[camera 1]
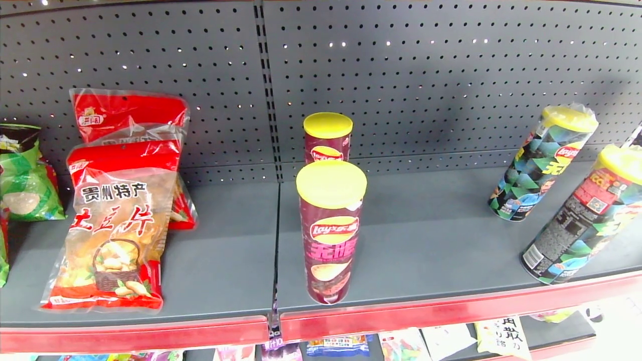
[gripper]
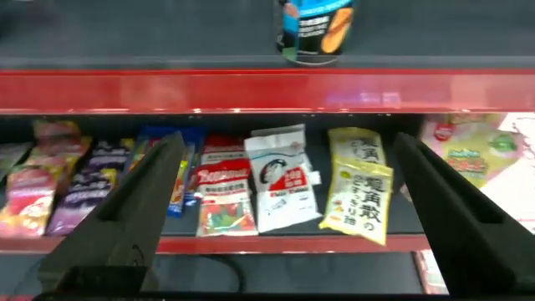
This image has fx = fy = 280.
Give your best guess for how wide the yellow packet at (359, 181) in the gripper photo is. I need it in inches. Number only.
5
